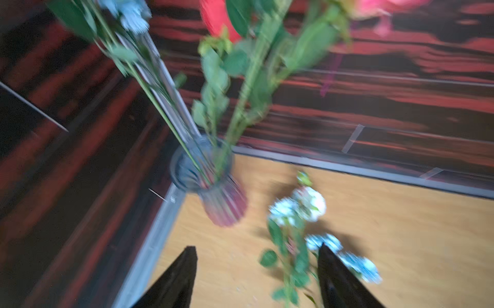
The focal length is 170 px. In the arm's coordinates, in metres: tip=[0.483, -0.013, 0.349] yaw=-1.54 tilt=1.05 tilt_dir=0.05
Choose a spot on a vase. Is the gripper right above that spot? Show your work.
Vase: at (206, 169)
Going straight down, the gripper lands at: (258, 272)
Offset right in the picture ≈ -0.084 m
Offset up in the picture ≈ 0.134 m
Picture right, in the arm's axes = (cos(yaw), sin(yaw)) = (cos(-1.54), sin(-1.54)) = (0.031, -1.000)
Picture up, in the arm's axes = (-sin(yaw), cos(yaw)) = (1.000, 0.031)
Move = offset right × picture right + offset up × picture up = -0.084 × (0.031, -1.000) + 0.134 × (1.000, 0.031) = (0.131, 0.088) m
Goal = tip + move = (0.483, -0.013) + (0.131, 0.088) = (0.614, 0.075) m
Distance to move = √(0.131² + 0.088²) = 0.158 m
Lined up (within 0.02 m)? 0.158 ≥ 0.02, so no
